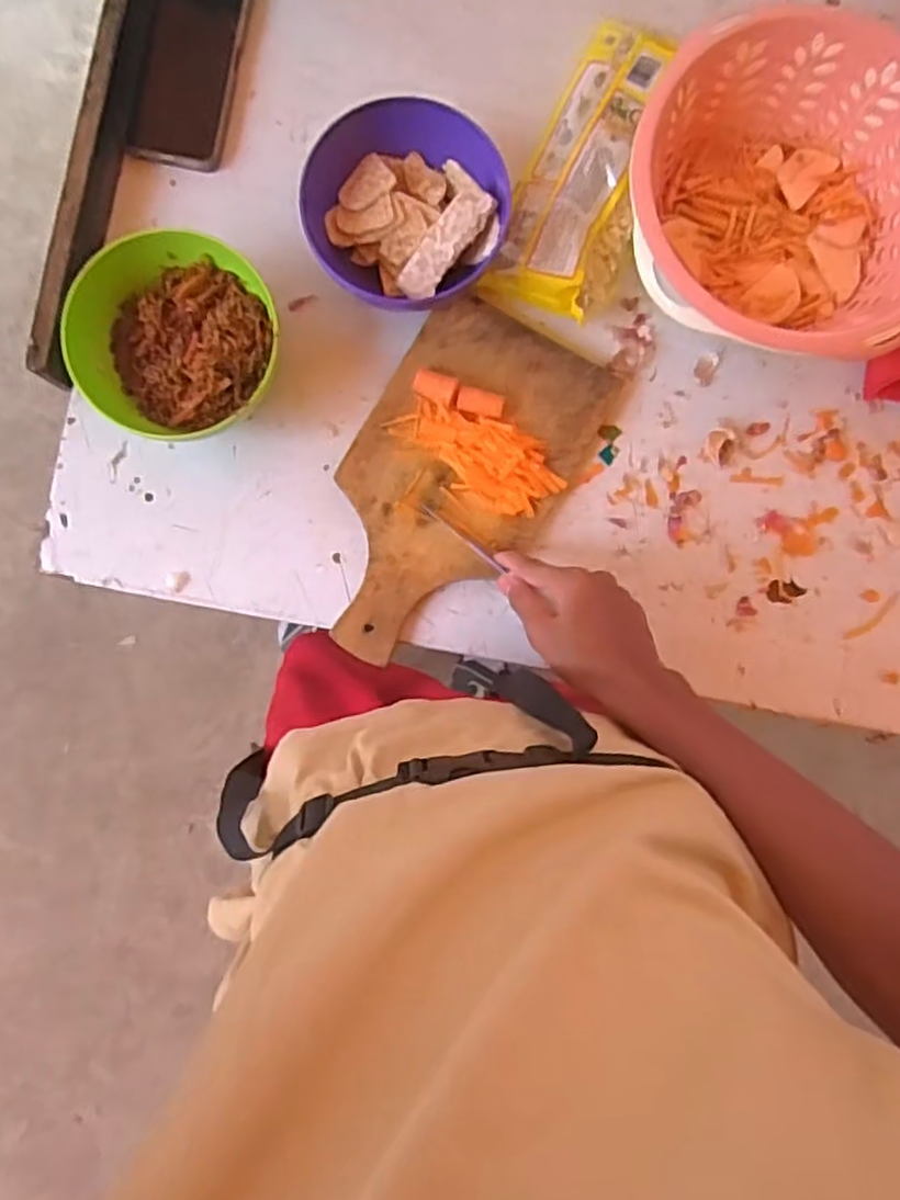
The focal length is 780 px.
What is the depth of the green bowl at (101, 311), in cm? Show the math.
Opposite edges: (59, 334), (278, 334)
Physical size ≈ 16.7 cm
Size in the image = 278 − 59 = 219 px
Depth = focal length × physical size ÷ size in the image = 780 × 16.7 ÷ 219 = 59.5 cm
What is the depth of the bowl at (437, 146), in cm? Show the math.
Opposite edges: (404, 95), (404, 311)
Physical size ≈ 16.6 cm
Size in the image = 311 − 95 = 216 px
Depth = focal length × physical size ÷ size in the image = 780 × 16.6 ÷ 216 = 59.9 cm
